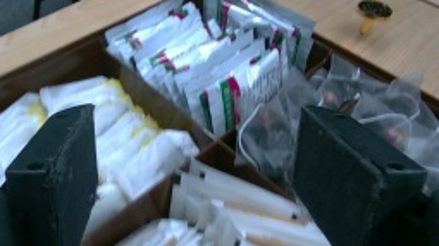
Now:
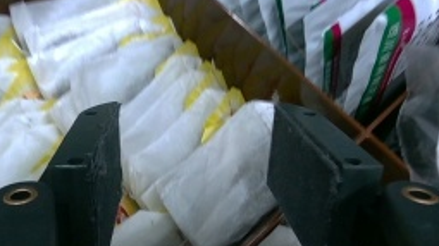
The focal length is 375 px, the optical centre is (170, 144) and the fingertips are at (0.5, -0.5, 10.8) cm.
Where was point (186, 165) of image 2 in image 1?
[130, 163]
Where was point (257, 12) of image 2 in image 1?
[167, 88]
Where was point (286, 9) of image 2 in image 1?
[178, 84]
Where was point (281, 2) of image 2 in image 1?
[175, 81]
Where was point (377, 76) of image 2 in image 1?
[229, 115]
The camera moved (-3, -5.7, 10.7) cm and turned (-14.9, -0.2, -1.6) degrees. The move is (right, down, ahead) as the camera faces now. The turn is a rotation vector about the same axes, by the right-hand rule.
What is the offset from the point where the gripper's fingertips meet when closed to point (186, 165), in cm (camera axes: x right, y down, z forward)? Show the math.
In image 1: (130, 163)
Lens distortion: small
With the camera's turn undone = (130, 163) rotated by (14.9, 0.2, 1.6) degrees = (131, 63)
Shift in y = 63 - 165 = -102 px
Pixels from centre = 63 - 144 = -81 px
Depth = (focal length × move down - pixels from centre × move ahead) / shift = (375 × (-5.7) - (-81) × 10.7) / (-102) = (-2137.5 - (-866.7)) / (-102) = -1270.8 / (-102) = 12.5 cm
Right of the camera = (x - centre x) × depth / focal length = (186 - 170) × 12.5 / 375 = 0.5 cm
Down from the camera = (y - centre y) × depth / focal length = (165 - 144) × 12.5 / 375 = 0.7 cm
From the fingertips = (right, down, depth) - fingertips = (0.5, 0.7, 12.5) - (0.5, -0.5, 10.8) = (0.0, 1.2, 1.7) cm
Would closing now pinch that exact spot? maybe
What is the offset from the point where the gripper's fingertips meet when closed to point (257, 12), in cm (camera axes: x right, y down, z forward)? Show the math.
In image 1: (167, 88)
Lens distortion: small
With the camera's turn undone = (167, 88) rotated by (14.9, 0.2, 1.6) degrees = (171, -18)
Shift in x = 171 - 257 = -86 px
Pixels from centre = 171 - 170 = 1 px
Depth = (focal length × move right - pixels from centre × move ahead) / shift = (375 × (-3) - 1 × 10.7) / (-86) = (-1125 - 10.7) / (-86) = -1135.7 / (-86) = 13.2 cm
Right of the camera = (x - centre x) × depth / focal length = (257 - 170) × 13.2 / 375 = 3.1 cm
Down from the camera = (y - centre y) × depth / focal length = (12 - 144) × 13.2 / 375 = -4.6 cm
From the fingertips = (right, down, depth) - fingertips = (3.1, -4.6, 13.2) - (0.5, -0.5, 10.8) = (2.6, -4.1, 2.4) cm
Would closing now pinch that exact spot? no
